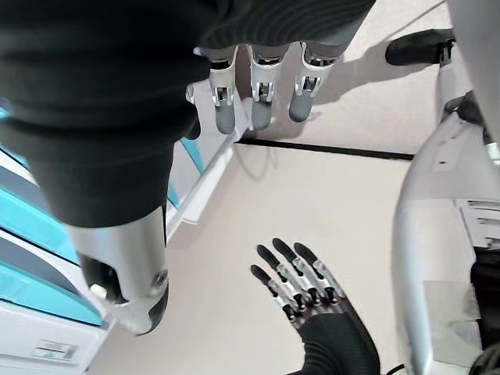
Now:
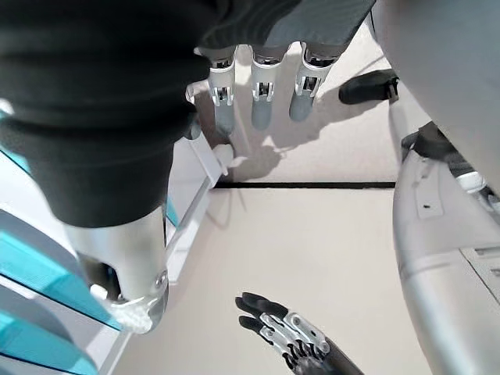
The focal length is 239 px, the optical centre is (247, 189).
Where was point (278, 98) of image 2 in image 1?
hidden
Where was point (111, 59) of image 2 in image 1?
on the gripper
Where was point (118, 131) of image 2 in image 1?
on the gripper
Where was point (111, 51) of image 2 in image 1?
on the gripper
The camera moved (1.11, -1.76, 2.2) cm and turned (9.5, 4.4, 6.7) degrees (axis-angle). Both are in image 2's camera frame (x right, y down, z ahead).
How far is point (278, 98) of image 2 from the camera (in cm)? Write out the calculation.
Same point in image 1: hidden, so can't triangulate
Depth ≈ 79.1 cm
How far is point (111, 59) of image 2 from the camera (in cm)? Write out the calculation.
Same point in image 1: it moves with the camera, so can't triangulate
Depth ≈ 4.3 cm
